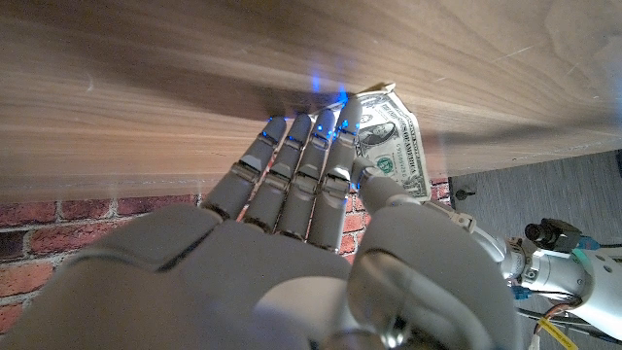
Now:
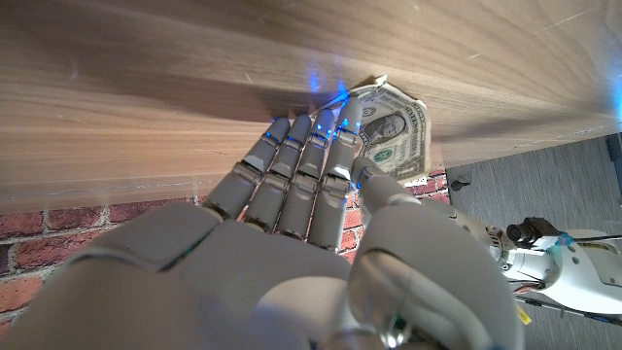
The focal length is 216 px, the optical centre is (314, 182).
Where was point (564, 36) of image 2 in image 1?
[521, 65]
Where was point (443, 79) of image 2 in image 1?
[417, 97]
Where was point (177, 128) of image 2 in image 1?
[177, 132]
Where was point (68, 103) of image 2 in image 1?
[85, 109]
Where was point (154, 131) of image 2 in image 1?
[157, 133]
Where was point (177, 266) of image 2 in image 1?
on the gripper
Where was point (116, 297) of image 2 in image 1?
on the gripper
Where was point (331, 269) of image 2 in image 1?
on the gripper
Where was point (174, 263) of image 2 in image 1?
on the gripper
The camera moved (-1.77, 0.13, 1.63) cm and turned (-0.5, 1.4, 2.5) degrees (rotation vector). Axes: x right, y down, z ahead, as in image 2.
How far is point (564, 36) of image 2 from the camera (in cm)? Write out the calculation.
Same point in image 1: (521, 65)
Lens distortion: small, but non-square pixels can throw off triangulation
Depth by eye ~ 12.5 cm
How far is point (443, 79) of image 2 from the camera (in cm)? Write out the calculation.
Same point in image 1: (417, 97)
Lens distortion: small, but non-square pixels can throw off triangulation
Depth by eye ~ 14.7 cm
